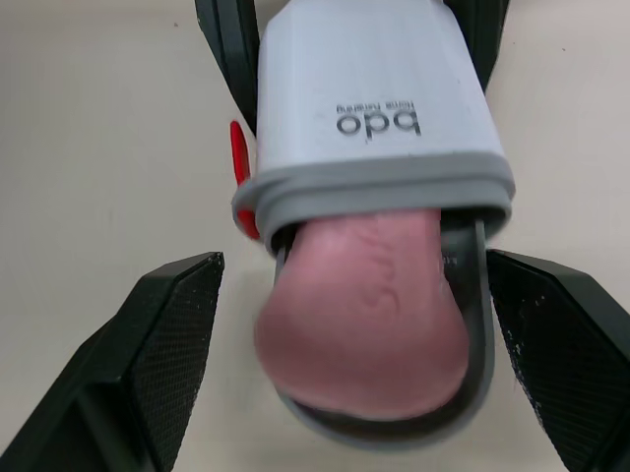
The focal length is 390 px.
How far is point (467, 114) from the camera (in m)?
0.09
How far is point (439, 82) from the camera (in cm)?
9.6
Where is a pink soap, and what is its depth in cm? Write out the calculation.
Location: (361, 334)
Edge pixels: (255, 331), (457, 308)
Apparent size = sqrt((457 - 255)**2 + (331 - 308)**2) = 203 px
Real size ~ 4.0 cm
Depth = focal length * real size / apparent size = 390 * 4.0 / 203 = 7.7 cm
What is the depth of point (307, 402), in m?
0.07
